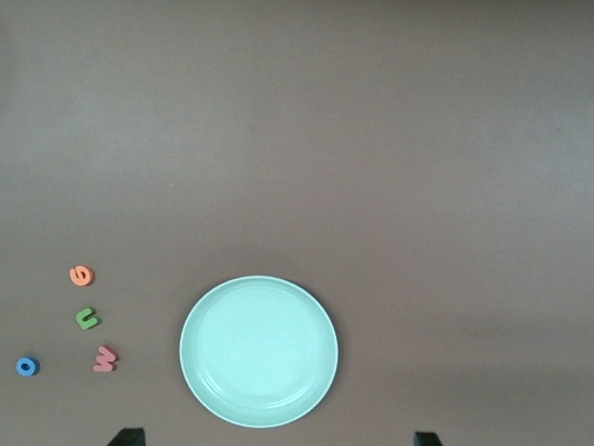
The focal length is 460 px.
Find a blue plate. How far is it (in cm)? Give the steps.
Pixel: (259, 351)
Edge pixels: (180, 352), (338, 352)
Size in the image = 338 - 180 = 158 px
True size: about 19.9 cm
Depth = focal length * true size / size in the image = 460 * 19.9 / 158 = 57.9 cm
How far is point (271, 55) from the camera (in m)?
0.538
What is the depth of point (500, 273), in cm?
57.3
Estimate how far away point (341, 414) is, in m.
0.605
